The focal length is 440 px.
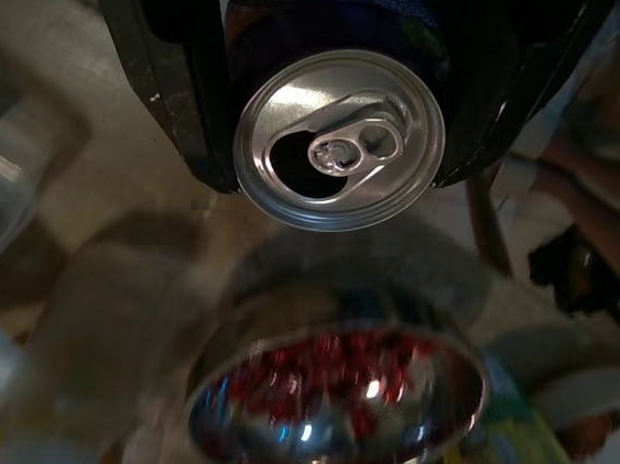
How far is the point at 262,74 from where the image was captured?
0.08 m

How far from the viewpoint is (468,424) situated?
0.26 m

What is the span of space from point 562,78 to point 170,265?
0.676ft

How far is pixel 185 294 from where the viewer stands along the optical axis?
0.813ft

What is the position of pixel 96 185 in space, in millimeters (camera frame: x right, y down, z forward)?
(-100, -22, 197)

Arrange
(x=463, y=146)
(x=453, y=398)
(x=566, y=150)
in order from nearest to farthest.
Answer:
(x=463, y=146)
(x=453, y=398)
(x=566, y=150)

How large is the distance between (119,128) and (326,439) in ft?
0.78

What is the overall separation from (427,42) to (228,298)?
0.20 meters

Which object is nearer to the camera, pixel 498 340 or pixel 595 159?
pixel 498 340

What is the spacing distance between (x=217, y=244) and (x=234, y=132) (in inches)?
6.00

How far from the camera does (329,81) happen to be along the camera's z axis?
0.08 meters

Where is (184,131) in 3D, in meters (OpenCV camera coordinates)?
(-0.022, -0.018, 0.075)

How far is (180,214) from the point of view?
0.22 meters

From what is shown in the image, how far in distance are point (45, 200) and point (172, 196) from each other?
0.06 meters

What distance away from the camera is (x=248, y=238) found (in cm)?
23.1

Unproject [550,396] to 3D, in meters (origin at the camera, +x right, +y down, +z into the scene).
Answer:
(0.187, 0.129, 0.339)

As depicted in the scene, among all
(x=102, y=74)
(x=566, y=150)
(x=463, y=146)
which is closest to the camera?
(x=463, y=146)

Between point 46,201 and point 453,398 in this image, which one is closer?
point 46,201

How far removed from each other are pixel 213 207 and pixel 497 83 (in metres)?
0.17

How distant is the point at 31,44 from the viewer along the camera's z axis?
158mm

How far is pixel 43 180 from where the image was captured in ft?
0.62

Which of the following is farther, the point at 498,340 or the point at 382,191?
the point at 498,340

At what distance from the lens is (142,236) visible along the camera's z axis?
0.22 metres
